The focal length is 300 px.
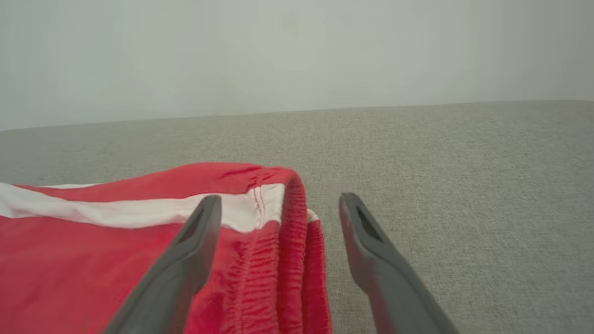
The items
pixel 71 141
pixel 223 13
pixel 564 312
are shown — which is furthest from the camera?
pixel 223 13

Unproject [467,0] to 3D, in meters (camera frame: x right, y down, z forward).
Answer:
(0.246, -0.239, 0.445)

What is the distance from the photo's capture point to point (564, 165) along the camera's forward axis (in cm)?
24.4

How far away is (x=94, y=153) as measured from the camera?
0.33m

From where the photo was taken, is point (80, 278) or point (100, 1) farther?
point (100, 1)

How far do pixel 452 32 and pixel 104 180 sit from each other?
20.08 inches

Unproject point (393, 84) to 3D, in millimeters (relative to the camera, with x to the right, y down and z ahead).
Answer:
(163, -139, 517)

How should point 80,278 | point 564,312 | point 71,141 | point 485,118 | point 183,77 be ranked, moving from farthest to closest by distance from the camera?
1. point 183,77
2. point 71,141
3. point 485,118
4. point 80,278
5. point 564,312

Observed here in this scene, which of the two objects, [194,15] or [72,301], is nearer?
[72,301]

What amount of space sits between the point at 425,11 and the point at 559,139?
0.906ft

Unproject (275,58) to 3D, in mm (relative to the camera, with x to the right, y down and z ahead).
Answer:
(-36, -183, 519)

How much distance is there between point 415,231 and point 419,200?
3.3cm

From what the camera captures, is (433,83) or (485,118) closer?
(485,118)

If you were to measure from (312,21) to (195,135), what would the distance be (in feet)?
0.89

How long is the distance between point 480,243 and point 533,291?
1.49 inches

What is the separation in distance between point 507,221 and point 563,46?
428 mm

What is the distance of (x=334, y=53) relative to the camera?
1.653 feet

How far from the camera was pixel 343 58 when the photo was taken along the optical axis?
50.6 cm

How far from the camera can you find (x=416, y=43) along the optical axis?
1.580 feet

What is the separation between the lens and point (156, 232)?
186mm

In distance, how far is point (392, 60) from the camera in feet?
1.64

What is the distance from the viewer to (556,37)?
0.45 meters

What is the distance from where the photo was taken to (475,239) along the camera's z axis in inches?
7.45
